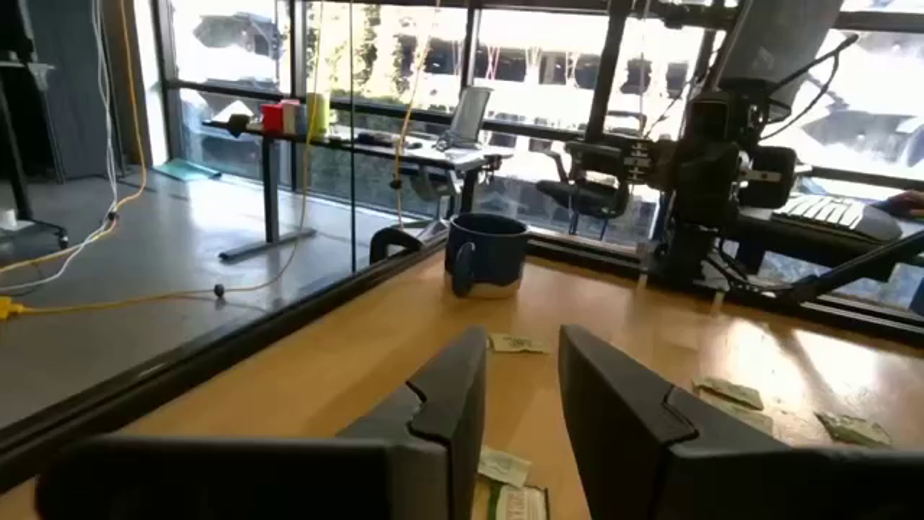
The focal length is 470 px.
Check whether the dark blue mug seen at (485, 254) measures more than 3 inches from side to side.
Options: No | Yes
Yes
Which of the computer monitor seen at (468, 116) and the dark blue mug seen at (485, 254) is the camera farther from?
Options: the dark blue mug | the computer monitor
the computer monitor
